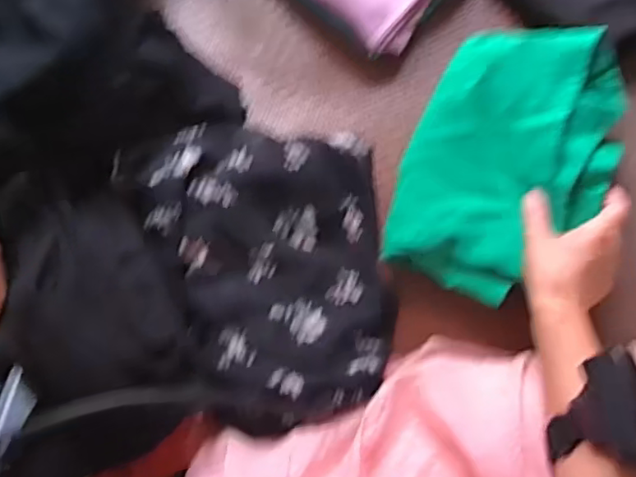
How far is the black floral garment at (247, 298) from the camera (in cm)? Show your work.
Edge pixels: (215, 123), (337, 413)
Actual size ≈ 27.0 cm
Apparent size = √((337 - 215)² + (413 - 123)²) = 315 px
Focal length ≈ 610 px
Depth = focal length · actual size / apparent size = 610 · 27.0 / 315 = 52.3 cm
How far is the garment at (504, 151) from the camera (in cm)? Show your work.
Edge pixels: (605, 26), (486, 306)
Actual size ≈ 27.5 cm
Apparent size = √((605 - 486)² + (306 - 26)²) = 304 px
Depth = focal length · actual size / apparent size = 610 · 27.5 / 304 = 55.2 cm
